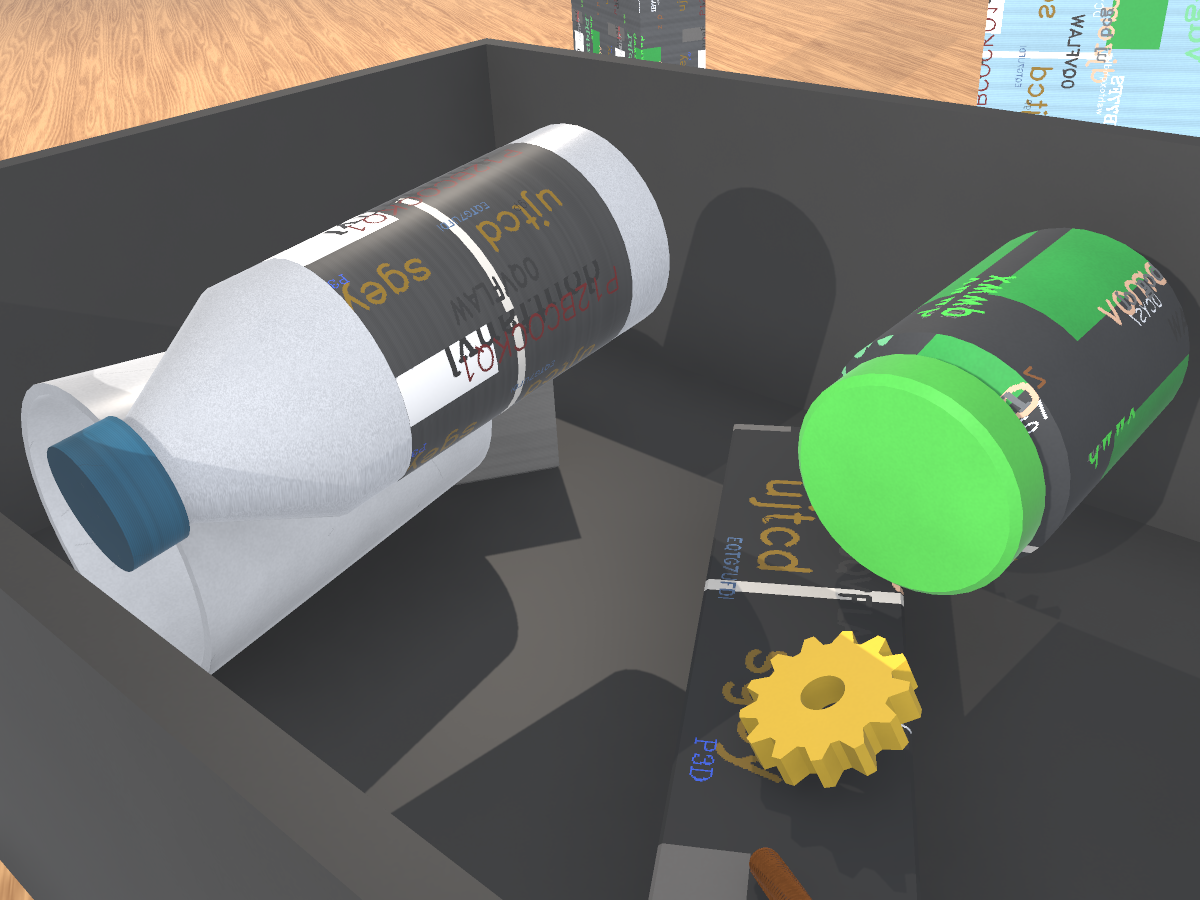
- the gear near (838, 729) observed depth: 22 centimetres
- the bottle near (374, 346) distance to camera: 24 centimetres
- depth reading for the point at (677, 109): 41 centimetres
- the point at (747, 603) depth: 28 centimetres
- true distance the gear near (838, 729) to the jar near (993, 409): 8 centimetres
